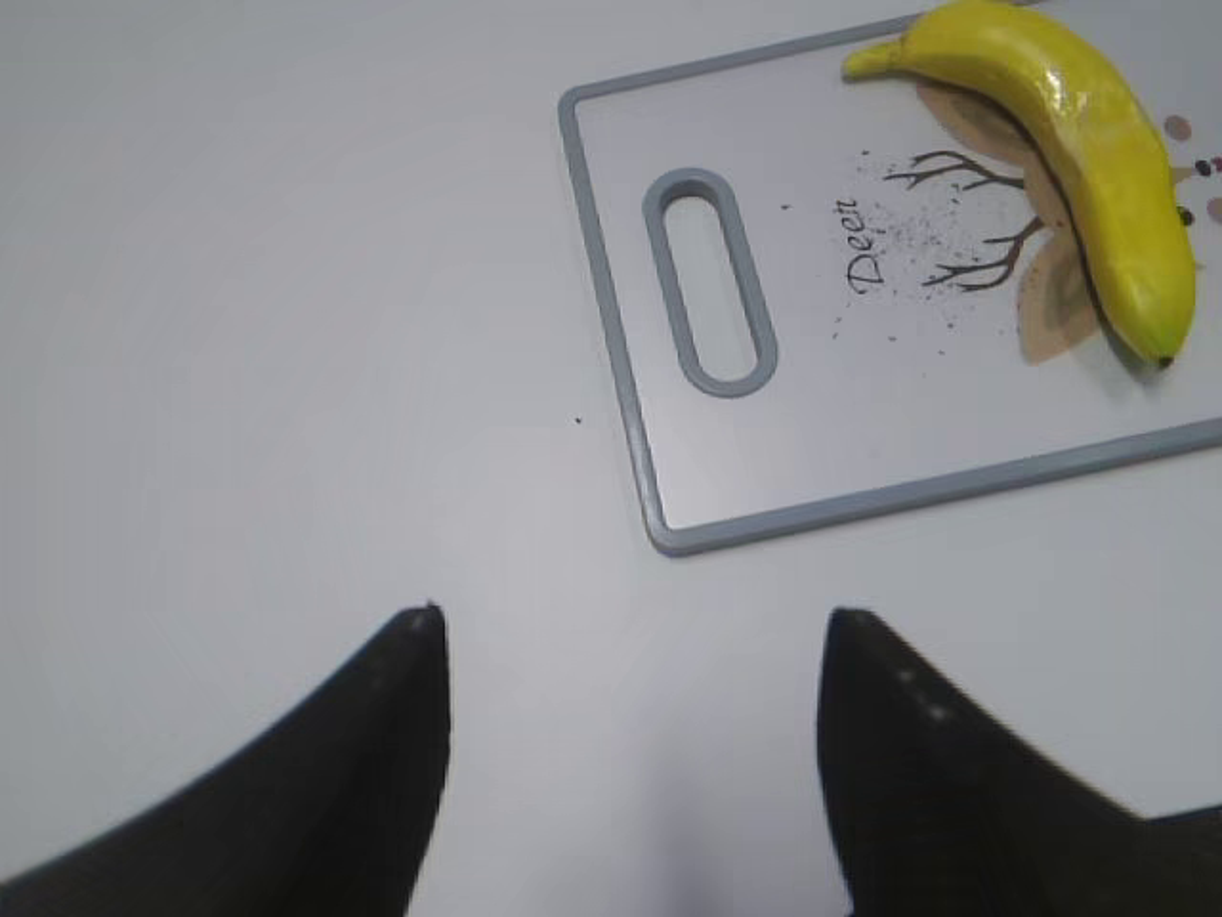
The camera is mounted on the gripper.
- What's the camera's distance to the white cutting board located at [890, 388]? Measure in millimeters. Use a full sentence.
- The distance between the lens and the white cutting board located at [890, 388] is 368 mm.
